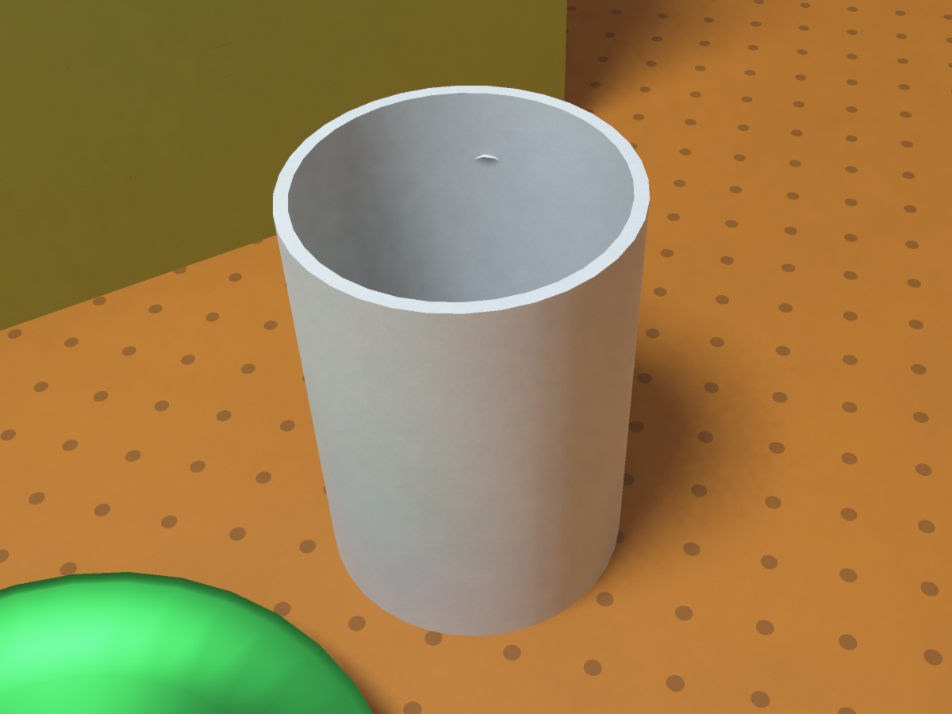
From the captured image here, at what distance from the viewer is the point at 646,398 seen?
1.091ft

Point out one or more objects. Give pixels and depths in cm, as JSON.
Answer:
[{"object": "mug", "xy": [470, 393], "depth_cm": 21.9}]

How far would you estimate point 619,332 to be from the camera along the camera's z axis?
23.1 centimetres

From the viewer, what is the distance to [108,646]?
265 millimetres

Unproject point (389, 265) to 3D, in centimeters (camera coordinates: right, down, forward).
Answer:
(-2.1, -2.2, 28.3)

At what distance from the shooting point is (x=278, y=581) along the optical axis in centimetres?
29.2

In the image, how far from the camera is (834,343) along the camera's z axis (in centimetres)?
34.6

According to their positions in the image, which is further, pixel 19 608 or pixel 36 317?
pixel 36 317

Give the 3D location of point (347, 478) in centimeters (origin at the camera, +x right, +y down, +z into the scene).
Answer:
(-2.8, 2.7, 25.6)

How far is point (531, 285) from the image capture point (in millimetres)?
291

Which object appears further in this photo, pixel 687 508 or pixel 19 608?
pixel 687 508

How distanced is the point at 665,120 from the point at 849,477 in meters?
0.17

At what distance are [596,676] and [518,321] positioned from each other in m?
0.10

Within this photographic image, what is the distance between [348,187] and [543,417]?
0.235 ft

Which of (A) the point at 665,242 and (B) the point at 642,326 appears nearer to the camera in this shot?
(B) the point at 642,326

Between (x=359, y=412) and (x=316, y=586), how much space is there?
7.6 centimetres

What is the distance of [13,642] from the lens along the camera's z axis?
0.26 meters

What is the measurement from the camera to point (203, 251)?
38.0 centimetres
